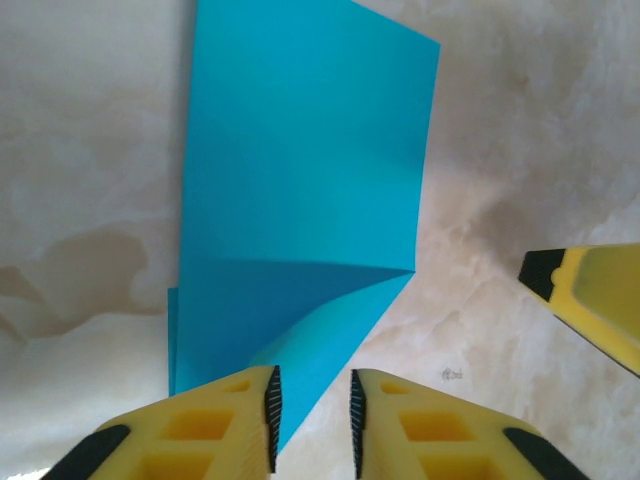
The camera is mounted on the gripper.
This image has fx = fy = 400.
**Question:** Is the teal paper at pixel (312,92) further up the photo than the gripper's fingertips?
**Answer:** Yes.

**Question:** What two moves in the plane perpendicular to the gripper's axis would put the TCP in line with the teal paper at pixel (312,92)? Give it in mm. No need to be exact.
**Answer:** Left 2 millimeters / up 59 millimeters.

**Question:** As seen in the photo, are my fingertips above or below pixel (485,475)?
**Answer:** Above.

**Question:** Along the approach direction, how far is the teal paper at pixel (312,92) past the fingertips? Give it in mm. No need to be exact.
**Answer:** 82 millimeters.

